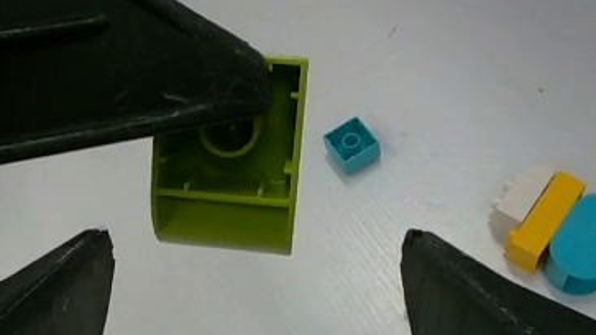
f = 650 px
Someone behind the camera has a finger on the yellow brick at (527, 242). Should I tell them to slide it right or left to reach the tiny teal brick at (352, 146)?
Left.

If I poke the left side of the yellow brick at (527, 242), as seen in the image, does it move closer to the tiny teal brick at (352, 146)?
No.

